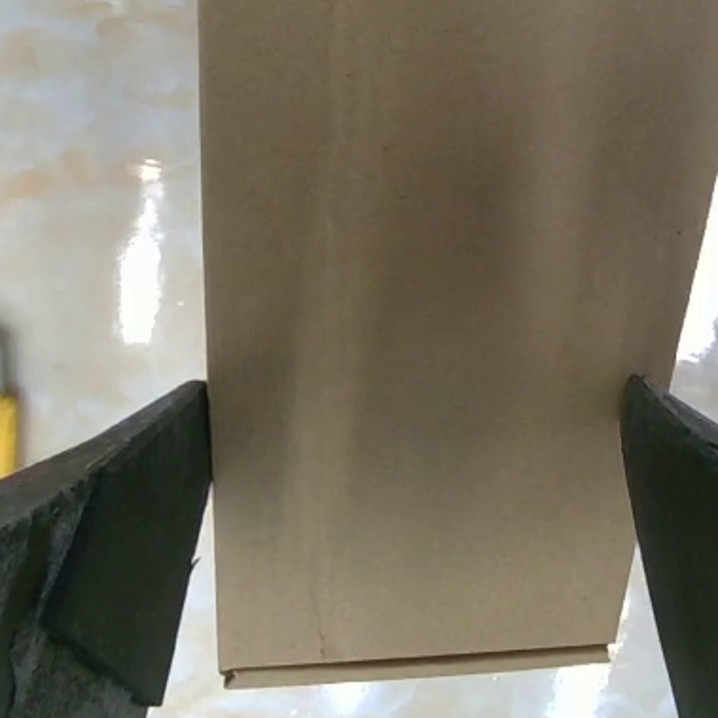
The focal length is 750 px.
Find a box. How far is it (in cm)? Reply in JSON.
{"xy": [472, 42], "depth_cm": 12.3}
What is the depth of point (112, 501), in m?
0.10
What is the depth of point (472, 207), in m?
0.13
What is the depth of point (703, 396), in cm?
20.4
